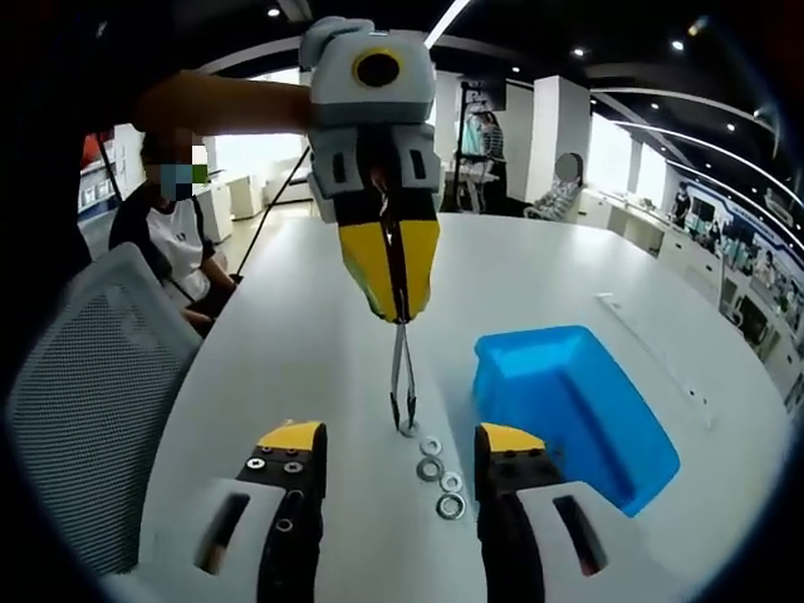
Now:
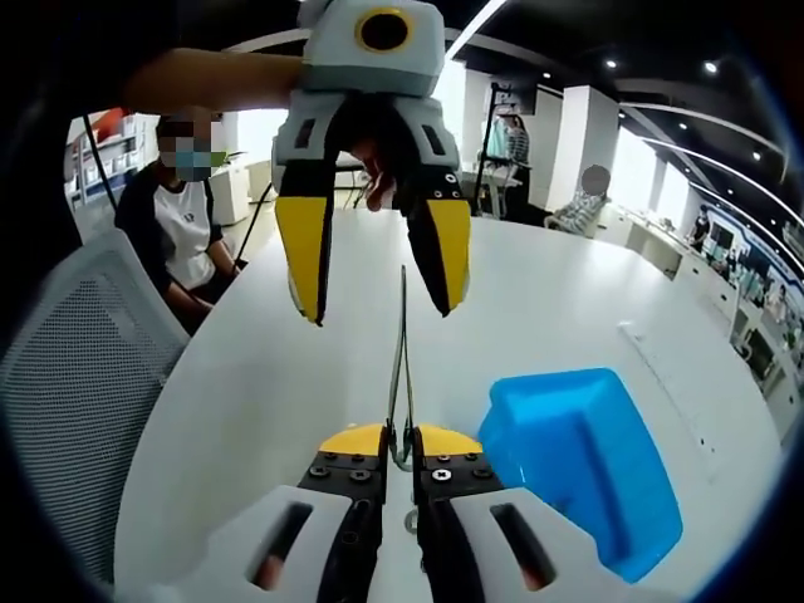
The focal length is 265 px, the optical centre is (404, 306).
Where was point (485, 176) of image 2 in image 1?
[462, 174]
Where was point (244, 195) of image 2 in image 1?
[227, 212]
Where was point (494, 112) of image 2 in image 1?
[466, 111]
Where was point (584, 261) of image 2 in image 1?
[564, 245]
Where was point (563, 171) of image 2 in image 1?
[539, 162]
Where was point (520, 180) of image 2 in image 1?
[497, 174]
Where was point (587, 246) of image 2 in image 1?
[565, 231]
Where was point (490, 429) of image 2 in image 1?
[482, 384]
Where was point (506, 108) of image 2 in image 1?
[478, 106]
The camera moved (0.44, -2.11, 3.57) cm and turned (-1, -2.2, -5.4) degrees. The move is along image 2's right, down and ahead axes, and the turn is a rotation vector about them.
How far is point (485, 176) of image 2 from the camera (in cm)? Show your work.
Same point in image 1: (462, 174)
Lens distortion: too large to triangulate
Depth: about 180.1 cm
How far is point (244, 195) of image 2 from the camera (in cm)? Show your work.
Same point in image 1: (227, 212)
Lens distortion: too large to triangulate
Depth: about 275.7 cm
